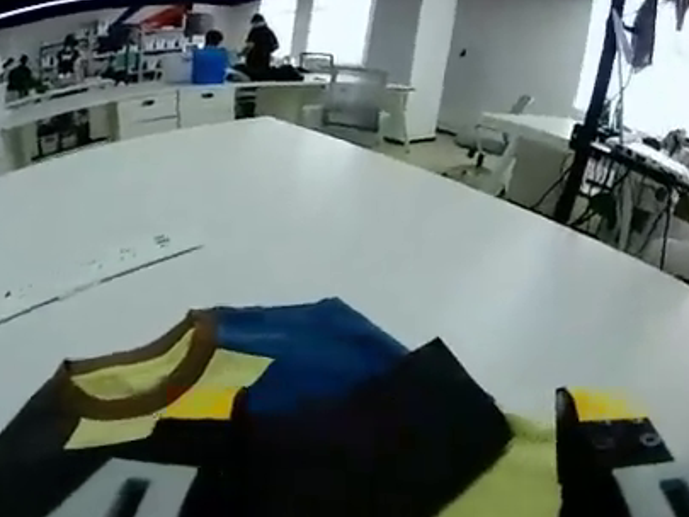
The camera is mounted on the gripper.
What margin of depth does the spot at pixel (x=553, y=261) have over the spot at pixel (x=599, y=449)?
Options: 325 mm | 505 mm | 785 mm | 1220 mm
325 mm
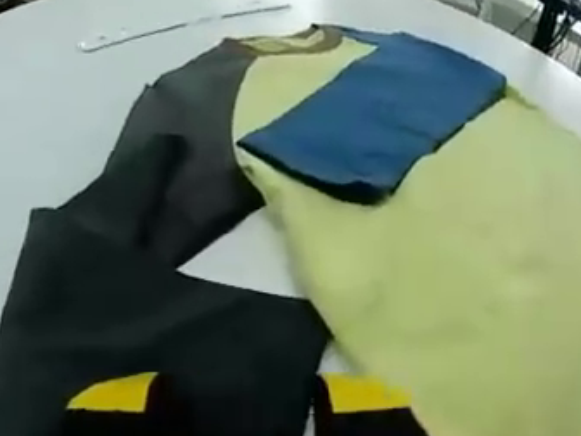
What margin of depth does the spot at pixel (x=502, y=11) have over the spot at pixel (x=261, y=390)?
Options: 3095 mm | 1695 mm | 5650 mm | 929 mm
1695 mm
